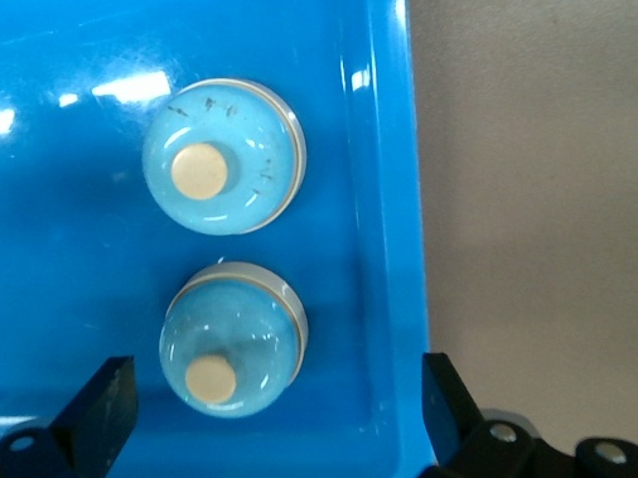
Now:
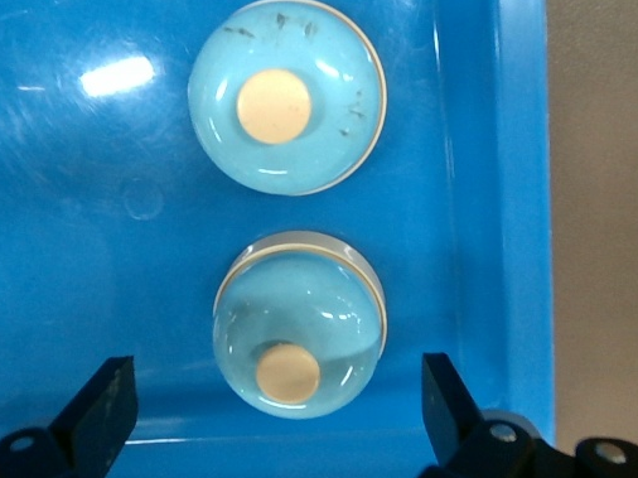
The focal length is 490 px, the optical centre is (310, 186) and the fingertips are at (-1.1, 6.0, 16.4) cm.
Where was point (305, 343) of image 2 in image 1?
[226, 355]
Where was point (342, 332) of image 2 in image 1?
[257, 345]
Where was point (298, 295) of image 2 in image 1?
[223, 316]
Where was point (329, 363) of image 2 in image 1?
[247, 371]
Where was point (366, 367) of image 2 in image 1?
[279, 375]
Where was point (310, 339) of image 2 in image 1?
[230, 351]
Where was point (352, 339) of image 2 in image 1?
[266, 352]
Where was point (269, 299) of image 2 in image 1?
[200, 319]
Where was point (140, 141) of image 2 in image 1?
[111, 182]
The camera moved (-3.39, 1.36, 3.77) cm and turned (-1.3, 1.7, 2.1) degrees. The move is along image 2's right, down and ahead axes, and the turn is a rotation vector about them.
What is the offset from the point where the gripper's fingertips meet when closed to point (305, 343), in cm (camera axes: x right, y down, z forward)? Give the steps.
In image 1: (226, 355)
Lens distortion: small
With the camera's turn undone = (226, 355) rotated by (1.3, -1.7, -2.1) degrees = (218, 347)
Shift in x = 218 - 305 = -87 px
Pixels from centre = 218 - 310 = -92 px
Depth = (focal length * move right - pixels from centre * move ahead) / shift = (490 * (-3.39) - (-92) * 3.77) / (-87) = (-1661.1 - (-346.84)) / (-87) = -1314.26 / (-87) = 15.1 cm
Right of the camera = (x - centre x) * depth / focal length = (305 - 310) * 15.1 / 490 = -0.2 cm
Down from the camera = (y - centre y) * depth / focal length = (343 - 186) * 15.1 / 490 = 4.8 cm
Offset = (right, down, depth) - fingertips = (-0.2, 4.8, 15.1) - (-1.1, 6.0, 16.4) = (0.9, -1.2, -1.3) cm
Between the fingers? maybe
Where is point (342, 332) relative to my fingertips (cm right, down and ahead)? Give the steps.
In image 1: (257, 345)
Lens distortion: small
With the camera's turn undone = (257, 345) rotated by (1.3, -1.7, -2.1) degrees = (248, 335)
Shift in x = 248 - 342 = -94 px
Pixels from centre = 248 - 310 = -62 px
Depth = (focal length * move right - pixels from centre * move ahead) / shift = (490 * (-3.39) - (-62) * 3.77) / (-94) = (-1661.1 - (-233.74)) / (-94) = -1427.36 / (-94) = 15.2 cm
Right of the camera = (x - centre x) * depth / focal length = (342 - 310) * 15.2 / 490 = 1.0 cm
Down from the camera = (y - centre y) * depth / focal length = (332 - 186) * 15.2 / 490 = 4.5 cm
Offset = (right, down, depth) - fingertips = (1.0, 4.5, 15.2) - (-1.1, 6.0, 16.4) = (2.1, -1.5, -1.2) cm
Between the fingers? maybe
